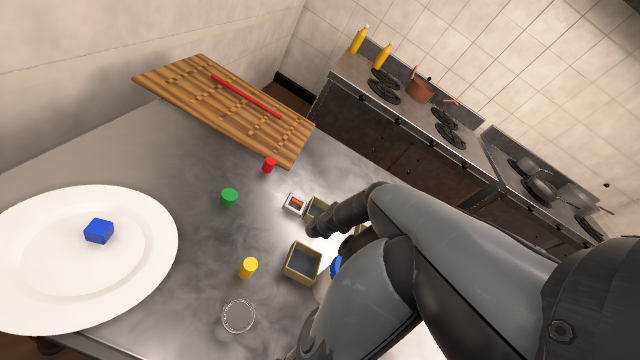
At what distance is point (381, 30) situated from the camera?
262.5 centimetres

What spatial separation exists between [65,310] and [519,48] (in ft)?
11.435

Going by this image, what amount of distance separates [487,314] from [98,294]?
612mm

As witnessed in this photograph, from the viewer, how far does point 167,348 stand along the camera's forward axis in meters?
0.452

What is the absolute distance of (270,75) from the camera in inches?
116.39

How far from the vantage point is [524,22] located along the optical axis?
7.607ft

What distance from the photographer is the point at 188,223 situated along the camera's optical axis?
2.012ft

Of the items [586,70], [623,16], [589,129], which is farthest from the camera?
[589,129]

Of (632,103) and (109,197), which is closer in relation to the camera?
(109,197)

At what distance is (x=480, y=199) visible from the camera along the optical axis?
221.3cm

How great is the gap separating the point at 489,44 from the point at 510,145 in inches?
41.90

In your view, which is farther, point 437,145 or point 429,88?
point 429,88

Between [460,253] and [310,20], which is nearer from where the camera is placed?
[460,253]

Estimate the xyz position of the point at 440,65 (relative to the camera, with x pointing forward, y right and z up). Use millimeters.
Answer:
(2690, 1311, 1245)

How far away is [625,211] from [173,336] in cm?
485.1

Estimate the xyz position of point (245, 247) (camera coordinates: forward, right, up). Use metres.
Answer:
(0.644, -0.194, -0.176)

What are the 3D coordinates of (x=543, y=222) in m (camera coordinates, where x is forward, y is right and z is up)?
(2.109, 1.906, -0.362)

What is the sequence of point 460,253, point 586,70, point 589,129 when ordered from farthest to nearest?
point 589,129 → point 586,70 → point 460,253

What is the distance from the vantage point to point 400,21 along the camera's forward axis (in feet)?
8.329

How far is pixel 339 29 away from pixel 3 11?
2.658 m

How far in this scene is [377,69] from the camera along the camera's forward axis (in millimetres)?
2377

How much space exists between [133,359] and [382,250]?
0.542 m

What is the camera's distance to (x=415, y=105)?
225.7 centimetres
